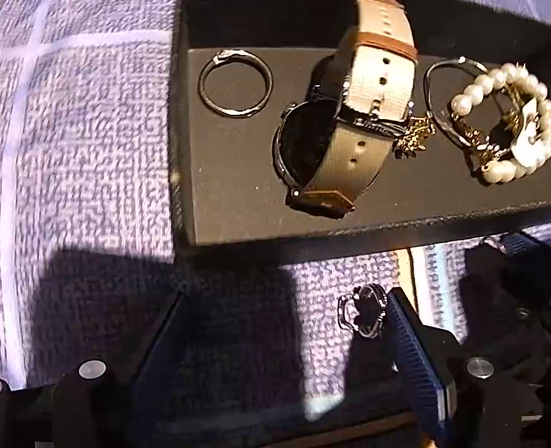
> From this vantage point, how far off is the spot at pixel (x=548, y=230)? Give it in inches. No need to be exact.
6 in
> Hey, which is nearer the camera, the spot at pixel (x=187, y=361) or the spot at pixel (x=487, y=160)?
the spot at pixel (x=187, y=361)
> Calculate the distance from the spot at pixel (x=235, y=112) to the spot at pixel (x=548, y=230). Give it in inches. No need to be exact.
6 in
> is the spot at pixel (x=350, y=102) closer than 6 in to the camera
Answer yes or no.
yes
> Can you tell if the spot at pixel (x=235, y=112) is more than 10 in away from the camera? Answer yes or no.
no
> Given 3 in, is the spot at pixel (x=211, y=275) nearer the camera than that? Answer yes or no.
no
